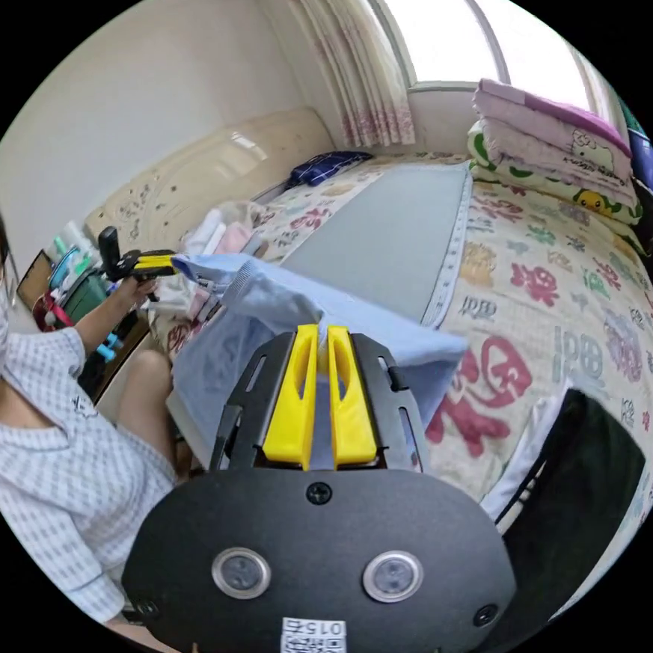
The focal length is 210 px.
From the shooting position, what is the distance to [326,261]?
670 mm

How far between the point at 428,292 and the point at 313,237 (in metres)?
0.518

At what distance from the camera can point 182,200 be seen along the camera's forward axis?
3.697ft

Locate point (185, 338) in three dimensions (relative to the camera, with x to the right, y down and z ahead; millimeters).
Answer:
(-514, 41, 669)

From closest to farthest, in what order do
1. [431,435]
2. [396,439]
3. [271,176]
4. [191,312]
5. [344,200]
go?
[396,439], [431,435], [191,312], [344,200], [271,176]

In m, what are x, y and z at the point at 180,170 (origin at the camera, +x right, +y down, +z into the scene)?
(-1.029, -1.127, 1.045)

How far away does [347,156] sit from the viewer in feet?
5.111

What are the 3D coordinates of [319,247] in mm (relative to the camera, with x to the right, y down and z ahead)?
(-23, -288, 739)

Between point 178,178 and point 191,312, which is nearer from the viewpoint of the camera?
point 191,312

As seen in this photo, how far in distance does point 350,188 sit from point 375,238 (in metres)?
0.728

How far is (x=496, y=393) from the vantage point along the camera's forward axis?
0.306 m

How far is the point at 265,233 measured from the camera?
102.8 centimetres

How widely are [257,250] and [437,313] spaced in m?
0.773

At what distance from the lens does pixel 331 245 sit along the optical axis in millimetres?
722

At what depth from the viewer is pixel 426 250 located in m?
0.577

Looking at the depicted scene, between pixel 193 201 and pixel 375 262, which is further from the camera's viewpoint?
pixel 193 201

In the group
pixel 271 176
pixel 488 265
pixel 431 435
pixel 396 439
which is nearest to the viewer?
pixel 396 439

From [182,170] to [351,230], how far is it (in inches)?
54.51

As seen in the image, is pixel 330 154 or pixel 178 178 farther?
pixel 330 154

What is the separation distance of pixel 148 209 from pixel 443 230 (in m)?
1.702

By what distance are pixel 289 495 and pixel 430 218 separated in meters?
0.875

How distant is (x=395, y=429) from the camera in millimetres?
64

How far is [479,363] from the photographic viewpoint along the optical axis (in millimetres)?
353
